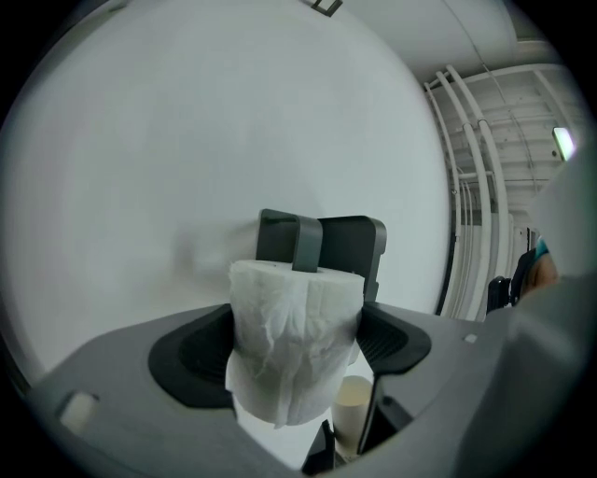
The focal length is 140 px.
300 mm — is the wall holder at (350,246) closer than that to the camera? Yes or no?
Yes

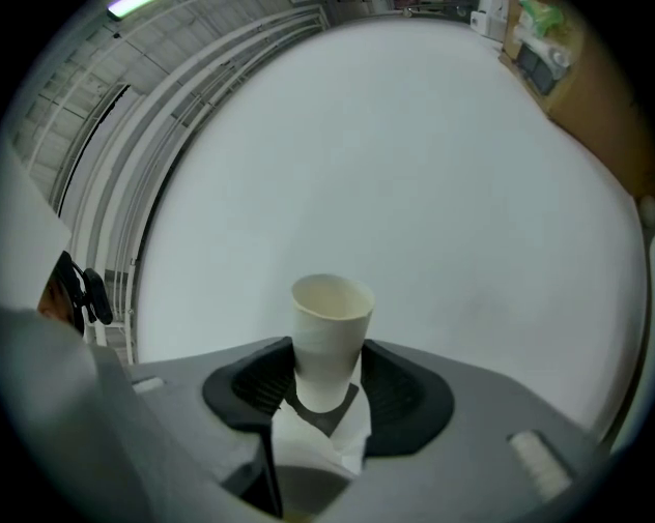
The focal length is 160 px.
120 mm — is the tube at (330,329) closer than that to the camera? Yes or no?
Yes

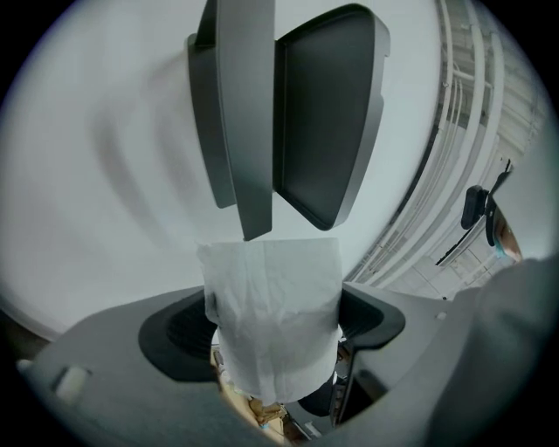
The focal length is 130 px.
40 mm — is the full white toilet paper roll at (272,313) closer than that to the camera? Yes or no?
No

